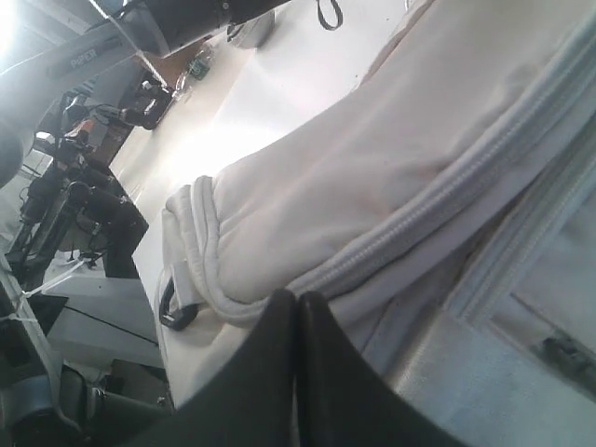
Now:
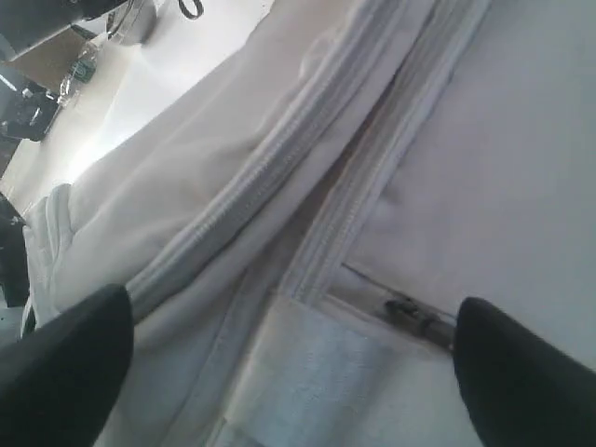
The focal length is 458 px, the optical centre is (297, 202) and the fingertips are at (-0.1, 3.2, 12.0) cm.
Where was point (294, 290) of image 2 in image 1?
[459, 310]
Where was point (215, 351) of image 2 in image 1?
[365, 358]
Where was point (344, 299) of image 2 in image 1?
[503, 328]
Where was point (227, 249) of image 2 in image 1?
[400, 260]
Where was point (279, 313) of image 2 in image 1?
[441, 331]
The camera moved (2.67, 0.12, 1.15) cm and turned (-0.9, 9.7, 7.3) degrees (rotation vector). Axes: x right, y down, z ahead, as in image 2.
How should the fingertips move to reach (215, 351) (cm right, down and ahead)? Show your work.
Same point in image 1: (365, 358)
Lens distortion: small
Corrected for the turn = (365, 358) rotated by (0.9, -9.7, -7.3) degrees = (305, 343)
Disparity in x = 305 - 215 = 90 px
Pixels from centre = 305 - 297 = 8 px
Depth = (focal length * move right - pixels from centre * move ahead) / disparity = (458 * 2.67 - 8 * 1.15) / 90 = (1222.86 - 9.2) / 90 = 1213.66 / 90 = 13.5 cm
Right of the camera = (x - centre x) * depth / focal length = (215 - 297) * 13.5 / 458 = -2.4 cm
Down from the camera = (y - centre y) * depth / focal length = (351 - 202) * 13.5 / 458 = 4.4 cm
Offset = (right, down, depth) - fingertips = (-2.4, 4.4, 13.5) - (-0.1, 3.2, 12.0) = (-2.3, 1.2, 1.5) cm
Between the fingers? maybe
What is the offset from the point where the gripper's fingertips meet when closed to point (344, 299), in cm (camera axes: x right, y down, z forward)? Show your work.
Same point in image 1: (503, 328)
Lens distortion: small
Corrected for the turn = (503, 328) rotated by (0.9, -9.7, -7.3) degrees = (428, 292)
Disparity in x = 428 - 344 = 84 px
Pixels from centre = 428 - 297 = 131 px
Depth = (focal length * move right - pixels from centre * move ahead) / disparity = (458 * 2.67 - 131 * 1.15) / 84 = (1222.86 - 150.65) / 84 = 1072.21 / 84 = 12.8 cm
Right of the camera = (x - centre x) * depth / focal length = (344 - 297) * 12.8 / 458 = 1.3 cm
Down from the camera = (y - centre y) * depth / focal length = (299 - 202) * 12.8 / 458 = 2.7 cm
Offset = (right, down, depth) - fingertips = (1.3, 2.7, 12.8) - (-0.1, 3.2, 12.0) = (1.4, -0.5, 0.8) cm
Between the fingers? maybe
